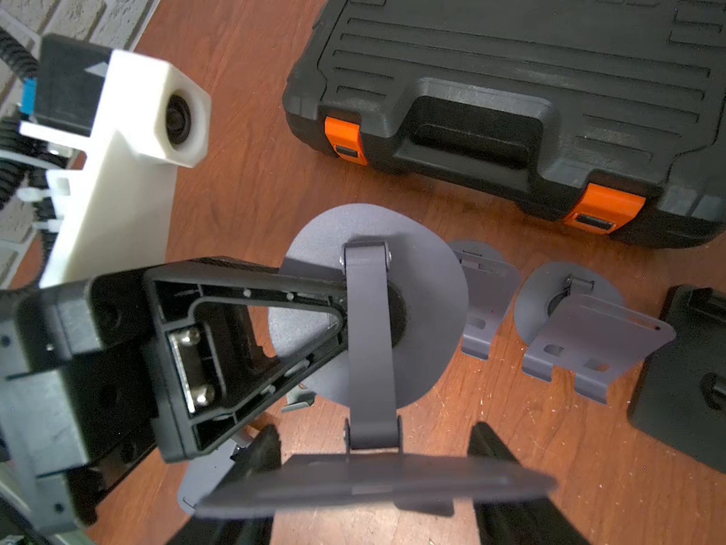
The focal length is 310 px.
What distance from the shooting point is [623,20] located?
22.0cm

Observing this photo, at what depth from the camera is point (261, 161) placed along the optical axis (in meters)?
0.38

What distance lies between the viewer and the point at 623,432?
0.764 ft

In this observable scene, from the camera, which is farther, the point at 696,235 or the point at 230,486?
the point at 696,235

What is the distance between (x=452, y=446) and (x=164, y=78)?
29.3 cm

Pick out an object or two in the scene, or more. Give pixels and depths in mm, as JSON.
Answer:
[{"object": "black tool case", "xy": [546, 93], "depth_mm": 224}]

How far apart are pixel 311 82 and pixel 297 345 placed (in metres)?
0.24

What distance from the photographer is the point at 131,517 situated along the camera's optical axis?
0.32 meters

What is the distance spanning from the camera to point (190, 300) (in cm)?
11.9

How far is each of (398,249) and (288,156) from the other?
0.940ft

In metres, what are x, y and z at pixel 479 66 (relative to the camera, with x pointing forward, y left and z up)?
(0.241, -0.095, 0.156)

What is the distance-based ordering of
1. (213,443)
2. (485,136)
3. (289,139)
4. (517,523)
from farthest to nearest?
(289,139) > (485,136) > (213,443) > (517,523)

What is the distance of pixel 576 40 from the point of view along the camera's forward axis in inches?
8.92

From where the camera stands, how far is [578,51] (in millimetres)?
225

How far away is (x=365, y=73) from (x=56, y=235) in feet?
0.78

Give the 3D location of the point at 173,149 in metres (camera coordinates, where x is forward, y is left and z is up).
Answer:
(0.129, 0.077, 0.047)

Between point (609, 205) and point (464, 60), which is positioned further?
point (464, 60)

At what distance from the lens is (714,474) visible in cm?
21.6
